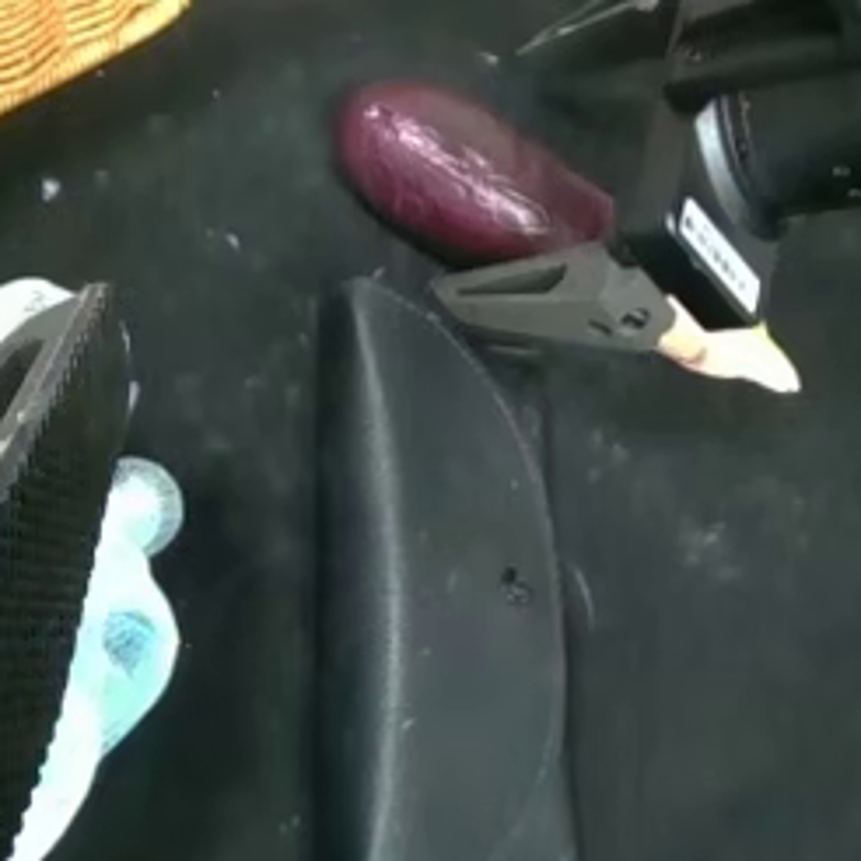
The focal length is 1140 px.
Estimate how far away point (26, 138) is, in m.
0.348
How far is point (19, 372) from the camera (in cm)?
10.4
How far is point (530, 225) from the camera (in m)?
0.347
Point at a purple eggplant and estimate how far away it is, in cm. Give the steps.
Pixel: (453, 176)
Edges: (424, 248), (507, 123)
Size in the image = sqrt((507 - 424)**2 + (248 - 123)**2) = 150 px
Physical size ~ 4.7 cm
Distance from the camera = focal length * physical size / size in the image = 1140 * 4.7 / 150 = 35.7 cm
